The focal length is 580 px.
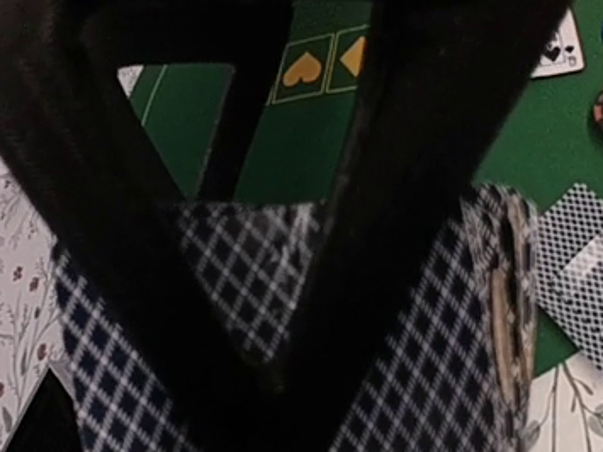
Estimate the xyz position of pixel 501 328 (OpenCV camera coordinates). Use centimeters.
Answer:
(2.3, 1.2, 6.3)

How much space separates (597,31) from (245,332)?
1.050 ft

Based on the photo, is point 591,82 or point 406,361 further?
point 591,82

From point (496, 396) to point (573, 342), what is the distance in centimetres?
21.4

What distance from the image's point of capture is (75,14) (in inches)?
1.61

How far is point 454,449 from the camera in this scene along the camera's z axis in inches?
2.38

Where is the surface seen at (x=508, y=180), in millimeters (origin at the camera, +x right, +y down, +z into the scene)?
(110, -25, 294)

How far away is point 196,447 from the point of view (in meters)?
0.062

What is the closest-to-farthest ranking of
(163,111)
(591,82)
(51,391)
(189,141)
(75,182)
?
(75,182)
(591,82)
(51,391)
(189,141)
(163,111)

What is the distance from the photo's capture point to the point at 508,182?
29.3 cm

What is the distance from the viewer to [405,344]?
6.4 cm

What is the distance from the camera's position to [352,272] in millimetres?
58

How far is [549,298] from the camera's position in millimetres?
254

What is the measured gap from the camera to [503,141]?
30.3cm

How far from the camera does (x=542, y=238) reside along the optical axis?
26.9 centimetres

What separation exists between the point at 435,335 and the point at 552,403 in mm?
214

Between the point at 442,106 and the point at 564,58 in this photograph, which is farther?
the point at 564,58

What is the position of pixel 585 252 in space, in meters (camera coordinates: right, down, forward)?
(0.135, 0.011, 0.253)

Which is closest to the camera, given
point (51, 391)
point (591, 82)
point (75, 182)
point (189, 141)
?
point (75, 182)

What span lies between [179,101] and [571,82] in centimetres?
31.5

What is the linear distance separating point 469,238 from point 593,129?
25.7 cm

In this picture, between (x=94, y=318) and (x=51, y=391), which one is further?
(x=51, y=391)
